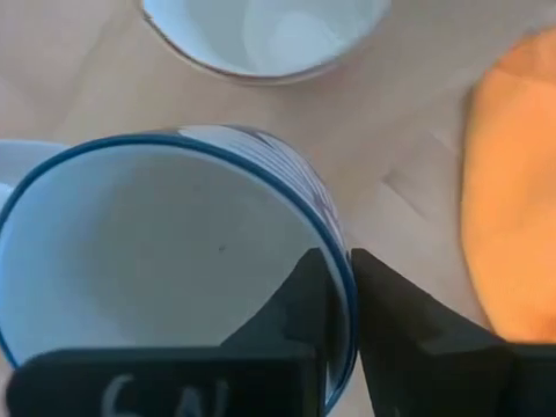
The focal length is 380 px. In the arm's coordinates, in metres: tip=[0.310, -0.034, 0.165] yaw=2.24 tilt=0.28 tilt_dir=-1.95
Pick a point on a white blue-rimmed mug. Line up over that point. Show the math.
White blue-rimmed mug: pixel (159, 225)
Going straight down, the gripper lands at: (337, 271)
Offset right in the image: about -0.056 m
Offset up in the image: about 0.012 m
Image right, in the arm's axes = (cos(yaw), sin(yaw)) = (cos(2.24), sin(2.24)) = (-0.620, 0.784)
Image up, in the arm's axes = (-sin(yaw), cos(yaw)) = (-0.784, -0.620)
Move = offset right * image right + offset up * image up = -0.056 * (-0.620, 0.784) + 0.012 * (-0.784, -0.620) = (0.025, -0.051) m
Target = tip + move = (0.310, -0.034) + (0.025, -0.051) = (0.335, -0.085) m
Distance to move = sqrt(0.025^2 + (-0.051)^2) = 0.057 m
Already lined up (within 0.02 m)? 0.057 >= 0.02, so no
